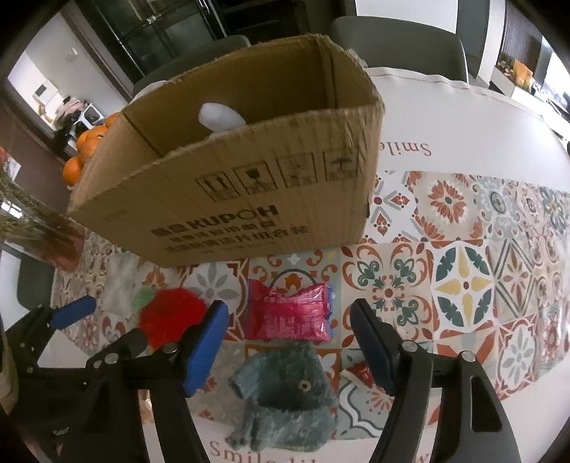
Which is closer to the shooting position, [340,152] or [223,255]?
[340,152]

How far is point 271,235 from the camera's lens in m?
0.172

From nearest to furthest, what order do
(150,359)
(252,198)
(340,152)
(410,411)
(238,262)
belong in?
(410,411) < (150,359) < (340,152) < (252,198) < (238,262)

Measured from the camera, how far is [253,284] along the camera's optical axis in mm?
200

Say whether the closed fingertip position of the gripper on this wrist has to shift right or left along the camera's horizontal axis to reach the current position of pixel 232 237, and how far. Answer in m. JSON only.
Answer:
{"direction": "left", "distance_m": 0.045}

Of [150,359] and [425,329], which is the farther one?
[425,329]

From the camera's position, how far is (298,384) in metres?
0.159

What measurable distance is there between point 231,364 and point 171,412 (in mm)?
169

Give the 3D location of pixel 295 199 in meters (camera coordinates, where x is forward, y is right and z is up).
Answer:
(0.126, 0.004, 0.026)

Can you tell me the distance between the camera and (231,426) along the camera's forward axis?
0.169m

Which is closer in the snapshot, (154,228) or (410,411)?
(410,411)

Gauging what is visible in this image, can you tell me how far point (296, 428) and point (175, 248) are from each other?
0.193m

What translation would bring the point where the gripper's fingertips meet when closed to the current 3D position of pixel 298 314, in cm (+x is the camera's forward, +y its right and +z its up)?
(4.9, 0.7, -2.2)

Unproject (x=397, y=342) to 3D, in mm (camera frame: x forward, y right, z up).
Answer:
(75, 44, -39)

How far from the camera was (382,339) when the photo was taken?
0.077 m

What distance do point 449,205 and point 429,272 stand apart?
0.290 ft

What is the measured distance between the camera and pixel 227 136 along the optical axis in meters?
0.079

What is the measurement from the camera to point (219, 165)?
0.307ft

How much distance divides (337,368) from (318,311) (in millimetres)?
60

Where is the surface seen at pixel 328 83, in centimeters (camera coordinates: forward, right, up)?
(16.2, 3.8, 15.2)

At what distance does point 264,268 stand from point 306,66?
20.9 cm

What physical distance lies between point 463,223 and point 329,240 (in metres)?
0.165

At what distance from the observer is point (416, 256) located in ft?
0.635

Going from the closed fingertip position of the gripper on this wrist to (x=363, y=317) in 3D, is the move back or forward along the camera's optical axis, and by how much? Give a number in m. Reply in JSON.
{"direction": "back", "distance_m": 0.035}

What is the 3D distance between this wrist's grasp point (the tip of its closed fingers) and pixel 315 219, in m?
0.061

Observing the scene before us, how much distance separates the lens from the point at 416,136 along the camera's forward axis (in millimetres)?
243

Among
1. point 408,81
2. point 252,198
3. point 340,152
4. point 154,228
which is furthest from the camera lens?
point 408,81
